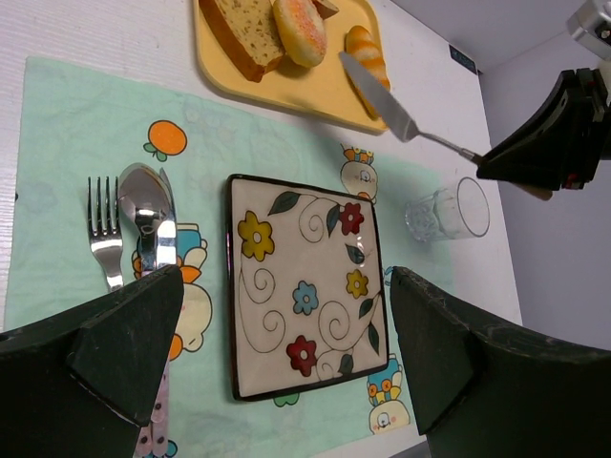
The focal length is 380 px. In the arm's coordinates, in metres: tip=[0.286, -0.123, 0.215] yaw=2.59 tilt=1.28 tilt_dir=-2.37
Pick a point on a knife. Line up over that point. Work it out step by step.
Knife: at (402, 124)
Going straight down, the gripper lands at: (133, 311)
Error right in the picture ≈ 0.222 m
Error up in the picture ≈ 0.207 m
Picture right, in the arm's axes = (cos(yaw), sin(yaw)) = (cos(2.59), sin(2.59)) = (-0.852, 0.524)
Picture up, in the arm's axes = (-sin(yaw), cos(yaw)) = (-0.524, -0.852)
Move = error right · picture right + error up · picture up = 0.222 · (-0.852, 0.524) + 0.207 · (-0.524, -0.852) = (-0.298, -0.060) m
New position = tip + move = (0.286, -0.123) + (-0.298, -0.060) = (-0.012, -0.183) m
Distance to move = √((-0.298)² + (-0.060)²) = 0.304 m
Lined up before the move (within 0.02 m)? 0.304 ≥ 0.02, so no
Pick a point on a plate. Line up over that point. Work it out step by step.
Plate: at (308, 309)
Going straight down, the gripper lands at: (133, 311)
Error right in the picture ≈ 0.174 m
Error up in the picture ≈ 0.013 m
Picture right, in the arm's axes = (cos(yaw), sin(yaw)) = (cos(2.59), sin(2.59)) = (-0.852, 0.524)
Picture up, in the arm's axes = (-sin(yaw), cos(yaw)) = (-0.524, -0.852)
Move = error right · picture right + error up · picture up = 0.174 · (-0.852, 0.524) + 0.013 · (-0.524, -0.852) = (-0.155, 0.080) m
New position = tip + move = (0.286, -0.123) + (-0.155, 0.080) = (0.131, -0.043) m
Distance to move = √((-0.155)² + 0.080²) = 0.174 m
Lined up before the move (within 0.02 m)? 0.174 ≥ 0.02, so no
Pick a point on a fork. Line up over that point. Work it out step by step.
Fork: at (105, 238)
Going straight down, the gripper lands at: (133, 311)
Error right in the picture ≈ -0.030 m
Error up in the picture ≈ 0.054 m
Picture right, in the arm's axes = (cos(yaw), sin(yaw)) = (cos(2.59), sin(2.59)) = (-0.852, 0.524)
Picture up, in the arm's axes = (-sin(yaw), cos(yaw)) = (-0.524, -0.852)
Move = error right · picture right + error up · picture up = -0.030 · (-0.852, 0.524) + 0.054 · (-0.524, -0.852) = (-0.003, -0.062) m
New position = tip + move = (0.286, -0.123) + (-0.003, -0.062) = (0.283, -0.185) m
Distance to move = √((-0.003)² + (-0.062)²) = 0.062 m
Lined up before the move (within 0.02 m)? 0.062 ≥ 0.02, so no
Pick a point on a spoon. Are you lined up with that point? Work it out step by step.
Spoon: at (143, 191)
Going straight down, the gripper lands at: (133, 311)
Error right in the picture ≈ -0.009 m (measured in the arm's xy plane; from this camera angle, the point appears right of the landing spot)
Error up in the picture ≈ 0.098 m
Picture right, in the arm's axes = (cos(yaw), sin(yaw)) = (cos(2.59), sin(2.59)) = (-0.852, 0.524)
Picture up, in the arm's axes = (-sin(yaw), cos(yaw)) = (-0.524, -0.852)
Move = error right · picture right + error up · picture up = -0.009 · (-0.852, 0.524) + 0.098 · (-0.524, -0.852) = (-0.044, -0.088) m
New position = tip + move = (0.286, -0.123) + (-0.044, -0.088) = (0.242, -0.211) m
Distance to move = √((-0.044)² + (-0.088)²) = 0.098 m
Lined up (within 0.02 m)? 0.098 ≥ 0.02, so no
